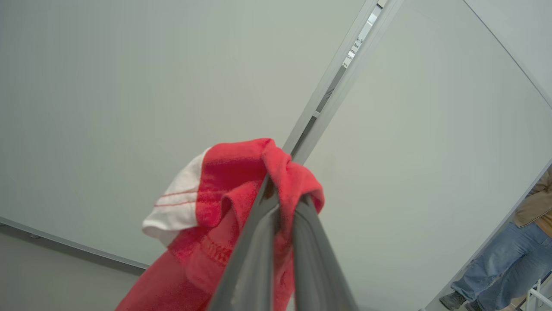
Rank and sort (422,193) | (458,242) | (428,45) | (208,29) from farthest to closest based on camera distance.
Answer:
(458,242)
(422,193)
(428,45)
(208,29)

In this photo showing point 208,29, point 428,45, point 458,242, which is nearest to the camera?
point 208,29

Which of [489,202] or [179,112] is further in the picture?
[489,202]

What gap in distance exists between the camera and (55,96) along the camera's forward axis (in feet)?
1.60

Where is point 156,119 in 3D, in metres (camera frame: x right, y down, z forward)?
(-0.312, -0.090, 0.546)

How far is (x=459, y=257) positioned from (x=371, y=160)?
0.69m

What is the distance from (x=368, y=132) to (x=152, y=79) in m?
0.61

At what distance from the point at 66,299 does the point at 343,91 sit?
94.1 centimetres

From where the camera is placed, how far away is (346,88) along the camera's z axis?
59.4 centimetres

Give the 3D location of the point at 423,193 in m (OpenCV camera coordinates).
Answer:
(0.525, 0.141, 0.742)

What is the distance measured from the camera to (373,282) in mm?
847

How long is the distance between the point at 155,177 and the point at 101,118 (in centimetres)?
20.1

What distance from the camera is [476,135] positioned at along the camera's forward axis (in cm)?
69.7

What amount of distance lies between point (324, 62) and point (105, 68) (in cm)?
54.7

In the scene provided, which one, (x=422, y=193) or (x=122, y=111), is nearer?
(x=122, y=111)

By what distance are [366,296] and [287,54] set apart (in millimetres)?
979

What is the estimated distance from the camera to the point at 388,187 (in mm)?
713

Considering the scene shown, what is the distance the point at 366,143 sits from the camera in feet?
2.14

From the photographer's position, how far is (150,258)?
66.0cm

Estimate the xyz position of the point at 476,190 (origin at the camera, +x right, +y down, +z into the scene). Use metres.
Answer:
(0.760, 0.137, 0.774)

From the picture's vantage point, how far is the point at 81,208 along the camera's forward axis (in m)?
0.58

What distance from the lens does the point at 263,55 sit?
0.54 m
